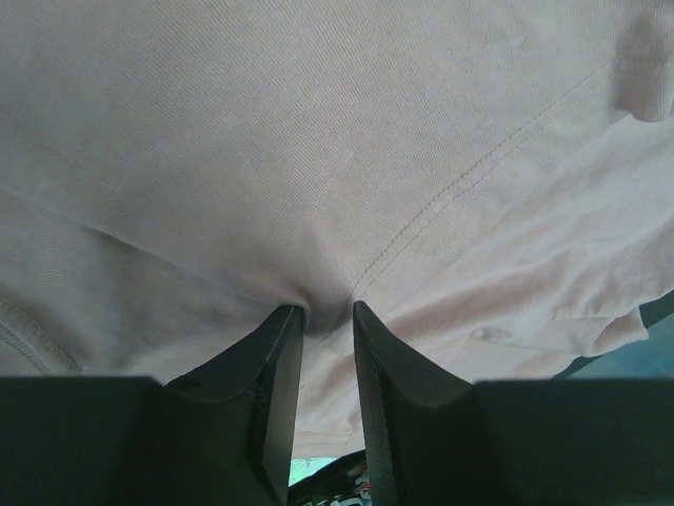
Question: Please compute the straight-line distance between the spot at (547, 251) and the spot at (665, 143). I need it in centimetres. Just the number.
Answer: 7.1

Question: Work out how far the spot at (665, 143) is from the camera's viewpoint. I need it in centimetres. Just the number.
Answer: 19.3

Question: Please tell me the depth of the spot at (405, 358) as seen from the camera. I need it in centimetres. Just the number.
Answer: 9.0

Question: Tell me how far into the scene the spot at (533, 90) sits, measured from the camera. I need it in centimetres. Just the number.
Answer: 13.7

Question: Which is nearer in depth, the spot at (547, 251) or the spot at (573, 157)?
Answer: spot at (573, 157)

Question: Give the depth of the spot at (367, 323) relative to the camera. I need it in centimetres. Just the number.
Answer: 11.6

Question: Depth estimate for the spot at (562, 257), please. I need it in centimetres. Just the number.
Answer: 22.6

